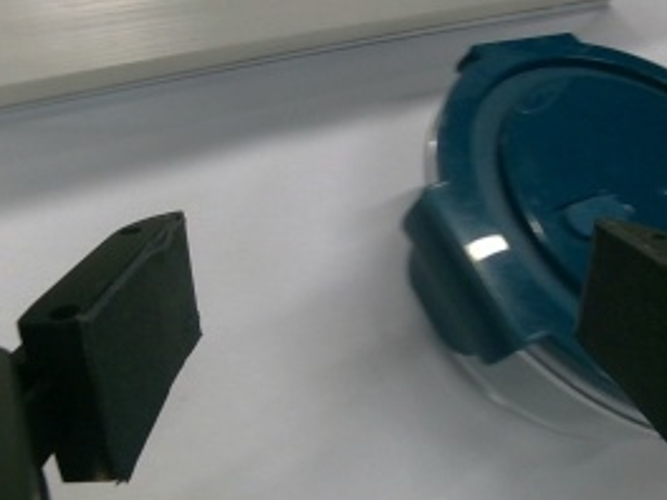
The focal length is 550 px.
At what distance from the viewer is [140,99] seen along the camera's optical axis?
238 mm

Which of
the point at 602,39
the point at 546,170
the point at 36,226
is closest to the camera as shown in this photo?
the point at 546,170

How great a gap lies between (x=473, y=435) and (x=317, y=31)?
0.204 metres

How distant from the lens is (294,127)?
25.0cm

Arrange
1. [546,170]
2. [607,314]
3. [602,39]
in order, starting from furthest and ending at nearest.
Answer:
[602,39] > [546,170] > [607,314]

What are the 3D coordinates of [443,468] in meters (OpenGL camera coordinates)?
(0.037, -0.073, -0.179)

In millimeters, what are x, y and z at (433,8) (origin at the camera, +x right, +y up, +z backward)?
(57, 136, -311)

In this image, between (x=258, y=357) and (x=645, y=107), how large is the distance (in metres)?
0.163

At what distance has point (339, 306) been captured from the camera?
0.204 metres

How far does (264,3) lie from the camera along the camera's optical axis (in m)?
0.281

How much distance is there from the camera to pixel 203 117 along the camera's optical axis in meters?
0.241

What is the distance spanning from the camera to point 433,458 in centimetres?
18.0

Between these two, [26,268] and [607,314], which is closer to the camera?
[607,314]

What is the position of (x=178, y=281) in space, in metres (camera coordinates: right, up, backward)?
(-0.028, -0.006, -0.099)

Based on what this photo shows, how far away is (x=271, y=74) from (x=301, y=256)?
104mm

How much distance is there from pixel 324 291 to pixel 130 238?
118mm

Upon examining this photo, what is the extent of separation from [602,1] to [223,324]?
1.171 feet

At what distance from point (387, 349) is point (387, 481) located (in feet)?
0.151

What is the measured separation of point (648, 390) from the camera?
0.285 ft

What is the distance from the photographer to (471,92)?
0.177m

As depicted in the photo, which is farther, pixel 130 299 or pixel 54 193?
pixel 54 193

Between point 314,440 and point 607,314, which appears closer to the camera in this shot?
point 607,314

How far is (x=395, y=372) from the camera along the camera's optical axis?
195 mm
